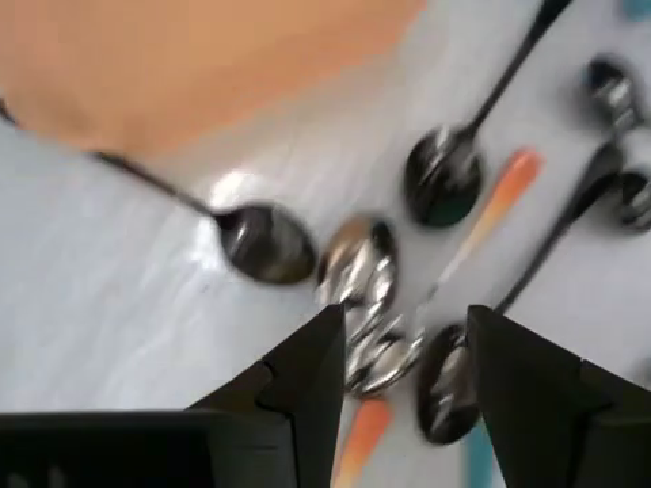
**Question:** How far off is point (x=312, y=277) from whoever took this picture in centimeters? Digits only.
**Answer:** 22.8

**Question:** Say which is more distant from the camera: point (x=552, y=239) or point (x=476, y=340).
**Answer:** point (x=552, y=239)

**Question:** Camera-to-point (x=118, y=354) range in centimeters? Digits only.
**Answer:** 22.0

**Question:** What distance separates point (x=459, y=241) from point (x=118, y=354) in centimeters? Digits only.
**Answer:** 18.1

**Question:** Compute the depth of point (x=459, y=241) in camera coordinates. I need it in centimeters. Digits only.
**Answer:** 23.4

**Question:** Checking: how far is point (x=353, y=290) from my camera right now in centimeters? Digits only.
**Answer:** 22.8

